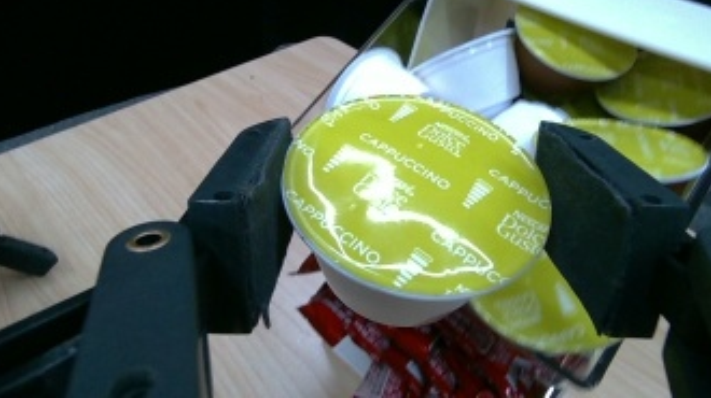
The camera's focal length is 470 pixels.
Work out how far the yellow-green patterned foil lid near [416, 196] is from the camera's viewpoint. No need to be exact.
Approx. 3 inches.
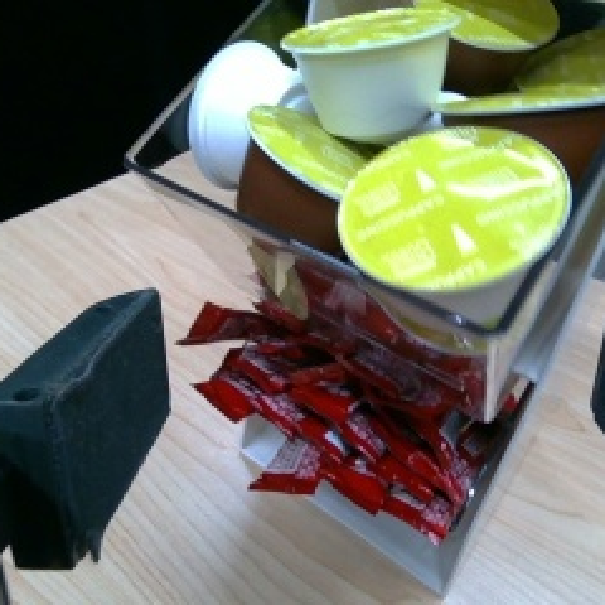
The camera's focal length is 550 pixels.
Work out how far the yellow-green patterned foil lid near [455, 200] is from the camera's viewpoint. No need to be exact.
Approx. 5 inches.
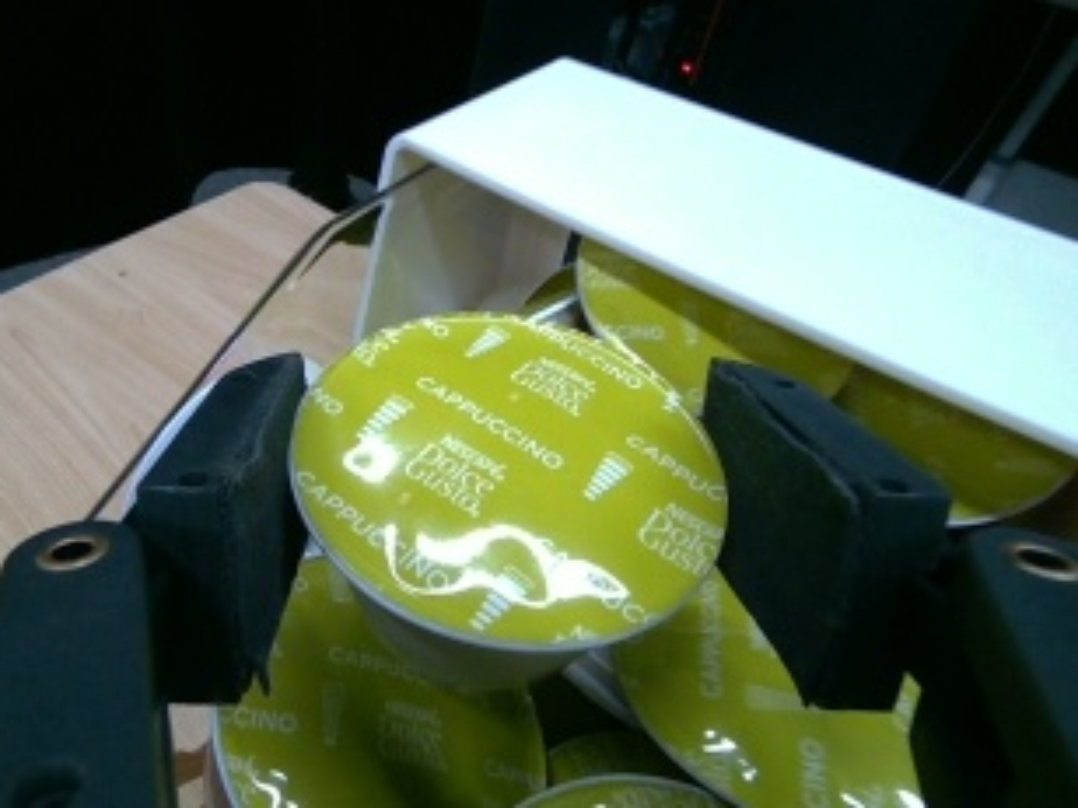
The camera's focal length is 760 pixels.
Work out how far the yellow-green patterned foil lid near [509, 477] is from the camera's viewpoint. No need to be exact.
Approx. 3 inches.
